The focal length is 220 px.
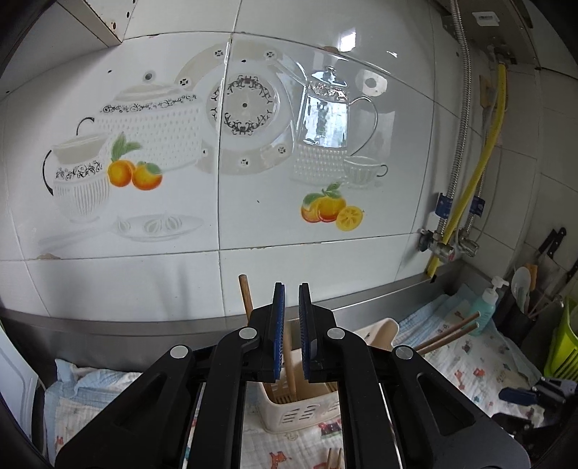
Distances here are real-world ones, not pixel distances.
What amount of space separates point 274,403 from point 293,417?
73 millimetres

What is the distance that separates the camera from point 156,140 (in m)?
0.179

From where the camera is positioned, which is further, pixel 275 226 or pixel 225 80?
pixel 275 226

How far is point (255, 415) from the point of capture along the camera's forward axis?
0.245 metres

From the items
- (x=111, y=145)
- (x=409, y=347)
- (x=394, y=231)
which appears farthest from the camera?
(x=394, y=231)

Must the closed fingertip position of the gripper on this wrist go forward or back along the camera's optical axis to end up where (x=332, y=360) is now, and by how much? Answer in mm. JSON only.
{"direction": "back", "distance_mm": 61}

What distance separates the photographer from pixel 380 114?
256 mm

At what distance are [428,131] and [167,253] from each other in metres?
0.433

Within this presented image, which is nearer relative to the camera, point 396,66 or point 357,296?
point 396,66

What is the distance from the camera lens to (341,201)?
0.949 feet

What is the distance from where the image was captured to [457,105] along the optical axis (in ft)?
0.984

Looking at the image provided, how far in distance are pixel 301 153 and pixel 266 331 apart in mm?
207

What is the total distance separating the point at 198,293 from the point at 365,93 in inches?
13.37

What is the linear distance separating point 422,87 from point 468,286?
548mm

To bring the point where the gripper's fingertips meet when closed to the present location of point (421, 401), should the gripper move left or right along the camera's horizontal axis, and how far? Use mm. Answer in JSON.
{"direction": "right", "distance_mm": 37}

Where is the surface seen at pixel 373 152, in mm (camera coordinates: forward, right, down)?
(276, 112, -111)

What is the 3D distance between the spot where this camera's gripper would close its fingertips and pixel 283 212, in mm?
148

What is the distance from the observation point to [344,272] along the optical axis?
347 millimetres

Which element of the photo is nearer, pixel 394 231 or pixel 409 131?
pixel 409 131

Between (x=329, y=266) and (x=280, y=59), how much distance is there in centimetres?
28.6

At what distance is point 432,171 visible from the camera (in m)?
0.336

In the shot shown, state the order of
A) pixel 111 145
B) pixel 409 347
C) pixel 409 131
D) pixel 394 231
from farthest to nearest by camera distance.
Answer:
1. pixel 394 231
2. pixel 409 131
3. pixel 111 145
4. pixel 409 347

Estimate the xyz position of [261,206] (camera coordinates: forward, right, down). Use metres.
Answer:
(0.252, -0.035, -0.031)

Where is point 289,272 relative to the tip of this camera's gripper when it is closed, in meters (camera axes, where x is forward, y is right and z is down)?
(0.176, -0.003, 0.019)

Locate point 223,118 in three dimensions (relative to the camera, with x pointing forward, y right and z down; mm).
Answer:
(196, -69, -116)

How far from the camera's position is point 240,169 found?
226mm

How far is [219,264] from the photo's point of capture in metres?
0.262
